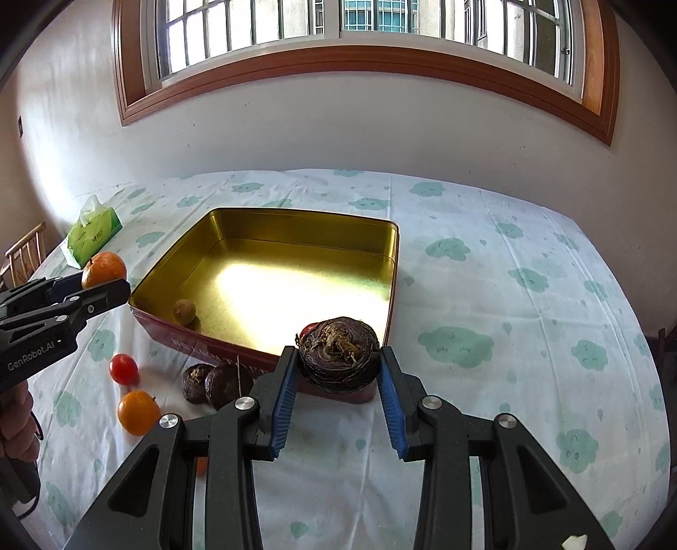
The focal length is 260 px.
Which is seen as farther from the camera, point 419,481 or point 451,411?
point 419,481

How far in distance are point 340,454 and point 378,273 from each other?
0.187m

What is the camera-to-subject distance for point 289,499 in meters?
0.129

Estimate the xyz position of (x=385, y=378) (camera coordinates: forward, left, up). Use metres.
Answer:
(0.100, -0.019, -0.037)

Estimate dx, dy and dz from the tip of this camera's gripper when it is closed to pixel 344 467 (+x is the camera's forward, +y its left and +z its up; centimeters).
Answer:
(1.6, -0.4, -8.6)

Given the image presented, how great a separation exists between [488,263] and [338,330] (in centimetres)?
26.6

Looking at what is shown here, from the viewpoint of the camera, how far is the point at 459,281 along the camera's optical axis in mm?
269

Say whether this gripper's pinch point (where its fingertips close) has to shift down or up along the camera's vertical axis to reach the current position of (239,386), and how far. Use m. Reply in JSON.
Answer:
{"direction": "down", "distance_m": 0.034}

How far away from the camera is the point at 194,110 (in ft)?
1.760

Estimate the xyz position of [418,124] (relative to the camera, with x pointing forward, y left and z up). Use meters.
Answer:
(0.486, -0.183, 0.369)

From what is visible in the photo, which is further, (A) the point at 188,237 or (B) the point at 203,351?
(A) the point at 188,237

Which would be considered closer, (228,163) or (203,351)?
(203,351)

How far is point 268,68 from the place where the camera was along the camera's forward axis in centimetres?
43.8

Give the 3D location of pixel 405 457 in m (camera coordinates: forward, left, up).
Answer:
(0.063, -0.020, -0.050)

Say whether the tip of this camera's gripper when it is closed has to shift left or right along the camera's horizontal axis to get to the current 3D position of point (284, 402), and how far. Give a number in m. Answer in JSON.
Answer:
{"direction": "left", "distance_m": 0.020}

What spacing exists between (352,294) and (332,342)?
0.495 feet

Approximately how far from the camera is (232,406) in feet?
0.237

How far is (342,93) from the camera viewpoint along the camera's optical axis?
0.473m

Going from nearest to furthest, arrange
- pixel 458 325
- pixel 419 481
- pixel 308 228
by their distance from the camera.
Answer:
pixel 419 481, pixel 458 325, pixel 308 228

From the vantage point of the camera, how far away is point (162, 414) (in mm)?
164

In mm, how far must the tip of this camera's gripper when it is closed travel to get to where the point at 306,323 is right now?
110

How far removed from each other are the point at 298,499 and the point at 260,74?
0.744 meters

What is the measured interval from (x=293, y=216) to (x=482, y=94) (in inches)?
20.39

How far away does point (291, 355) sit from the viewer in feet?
0.351

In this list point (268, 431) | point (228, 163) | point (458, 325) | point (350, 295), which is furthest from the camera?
point (228, 163)

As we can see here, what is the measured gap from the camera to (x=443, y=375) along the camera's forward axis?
19.3cm

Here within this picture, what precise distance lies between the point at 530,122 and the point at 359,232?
54.9 centimetres
